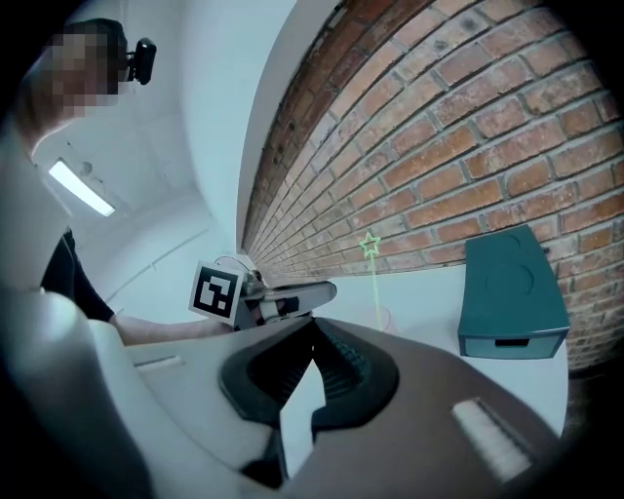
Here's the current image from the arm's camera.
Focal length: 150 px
Point (x=268, y=251) sits 1.412 m from the camera.
Point (x=350, y=289) sits 0.568 m from the camera.
Point (x=231, y=218) sits 1.250 m from the camera.
Point (x=308, y=134) sits 0.410 m from the camera.
Point (x=278, y=254) sits 1.251 m from the camera.
Point (x=264, y=215) sits 1.013 m from the camera.
distance from point (x=231, y=218) to point (x=308, y=134) is roughly 1.124 m
